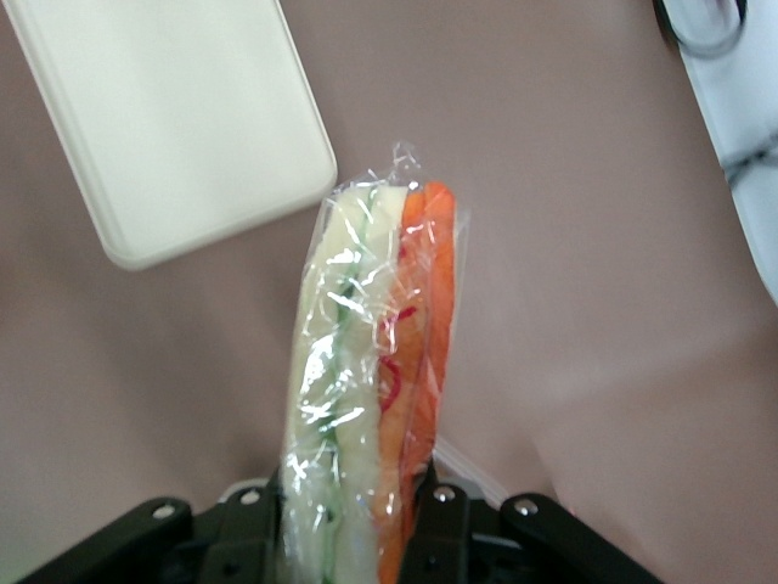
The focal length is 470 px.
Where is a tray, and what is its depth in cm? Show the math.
Pixel: (170, 108)
Endpoints: (60, 139), (296, 49)
Size in the image = √((296 - 60)² + (139 - 49)²) = 253 px
Actual size ≈ 27.0 cm
Distance from the camera = focal length × actual size / size in the image = 470 × 27.0 / 253 = 50.2 cm
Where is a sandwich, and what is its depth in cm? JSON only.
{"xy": [365, 391], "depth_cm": 13.5}
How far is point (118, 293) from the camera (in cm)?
51.1
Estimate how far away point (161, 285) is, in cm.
51.0
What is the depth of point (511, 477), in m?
0.519
